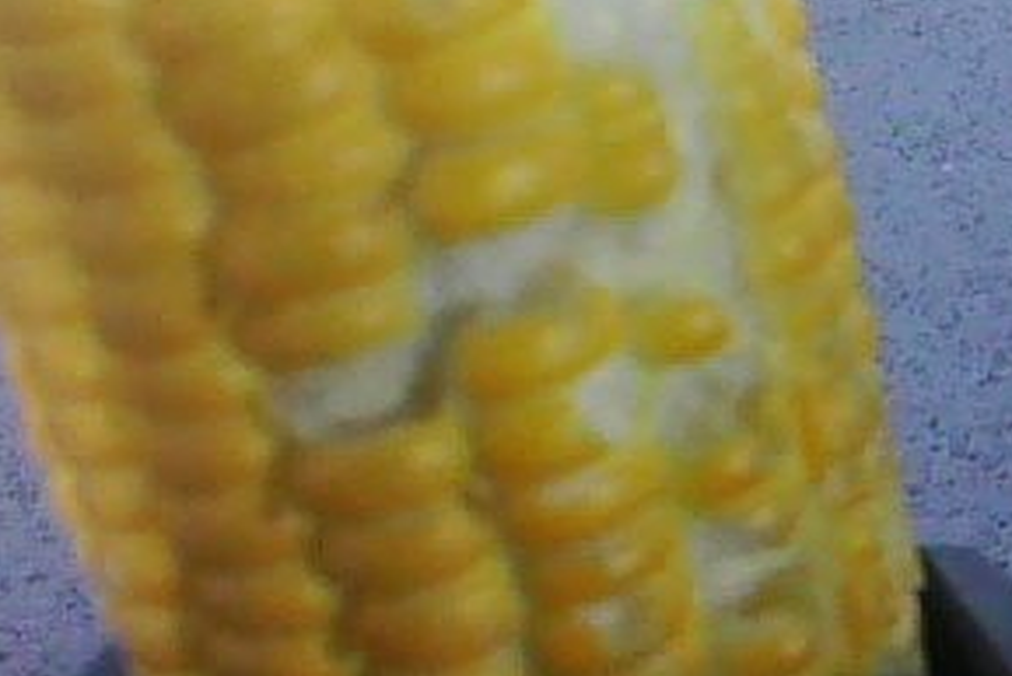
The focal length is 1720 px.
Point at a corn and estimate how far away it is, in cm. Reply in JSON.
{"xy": [355, 19], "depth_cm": 7.5}
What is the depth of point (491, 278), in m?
0.08
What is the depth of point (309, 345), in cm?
7.9
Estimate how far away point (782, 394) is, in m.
0.09
